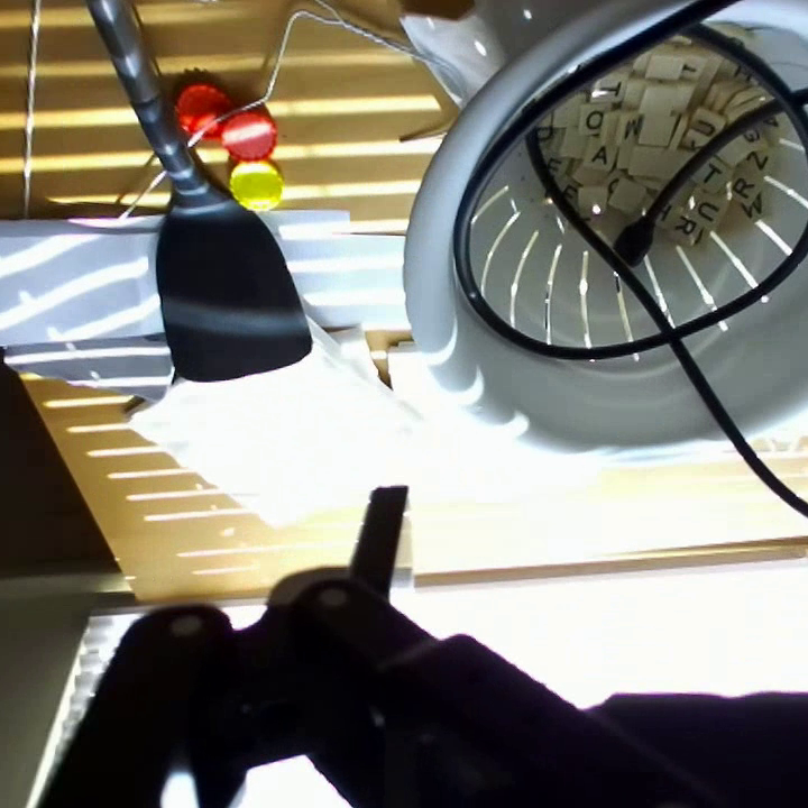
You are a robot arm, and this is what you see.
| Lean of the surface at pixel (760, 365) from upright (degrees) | 15° |
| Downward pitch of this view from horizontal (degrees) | 48° |
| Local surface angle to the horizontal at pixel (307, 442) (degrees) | 3° |
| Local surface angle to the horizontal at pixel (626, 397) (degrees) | 81° |
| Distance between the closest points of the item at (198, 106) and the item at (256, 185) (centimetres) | 2.0 centimetres |
